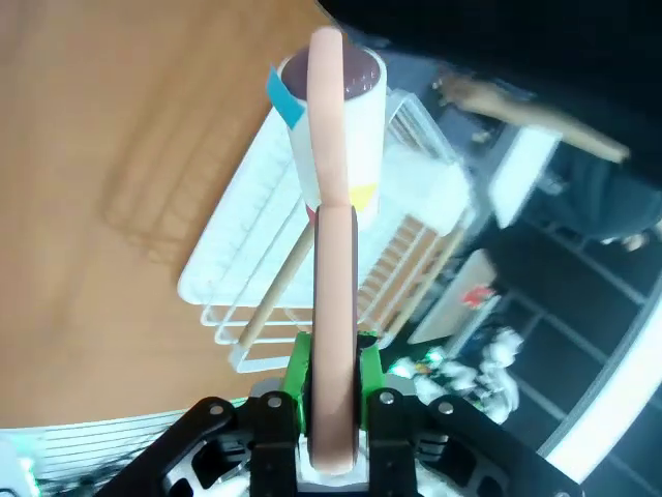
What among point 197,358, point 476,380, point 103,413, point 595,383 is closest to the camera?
point 103,413

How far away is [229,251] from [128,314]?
14.6 centimetres

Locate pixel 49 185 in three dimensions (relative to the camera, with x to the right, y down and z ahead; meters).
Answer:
(-0.235, -0.057, 0.249)

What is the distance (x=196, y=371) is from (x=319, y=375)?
49.0cm

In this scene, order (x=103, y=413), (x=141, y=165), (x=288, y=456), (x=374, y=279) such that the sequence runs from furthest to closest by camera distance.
(x=374, y=279), (x=103, y=413), (x=141, y=165), (x=288, y=456)

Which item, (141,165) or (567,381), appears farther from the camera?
(567,381)

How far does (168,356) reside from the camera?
18.85 inches

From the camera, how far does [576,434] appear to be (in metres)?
3.496

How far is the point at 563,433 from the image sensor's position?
11.883ft

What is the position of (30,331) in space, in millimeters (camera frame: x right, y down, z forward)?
(-309, 80, 293)

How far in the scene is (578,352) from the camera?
12.521 feet

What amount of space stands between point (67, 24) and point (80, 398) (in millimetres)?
429

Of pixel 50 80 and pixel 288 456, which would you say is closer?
pixel 288 456

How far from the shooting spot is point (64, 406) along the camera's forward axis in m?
0.372

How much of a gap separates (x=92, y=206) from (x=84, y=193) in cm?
1.7

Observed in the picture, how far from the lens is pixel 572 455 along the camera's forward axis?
3.458m

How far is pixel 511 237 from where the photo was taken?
452.2cm

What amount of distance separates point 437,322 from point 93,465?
6.076ft

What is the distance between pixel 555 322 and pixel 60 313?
4912 mm

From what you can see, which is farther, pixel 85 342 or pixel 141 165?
pixel 85 342

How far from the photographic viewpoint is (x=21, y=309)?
0.902 ft

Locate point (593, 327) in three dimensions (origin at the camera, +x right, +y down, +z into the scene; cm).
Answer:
(324.6, 90.3, 377.1)

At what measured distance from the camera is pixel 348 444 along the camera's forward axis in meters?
0.115
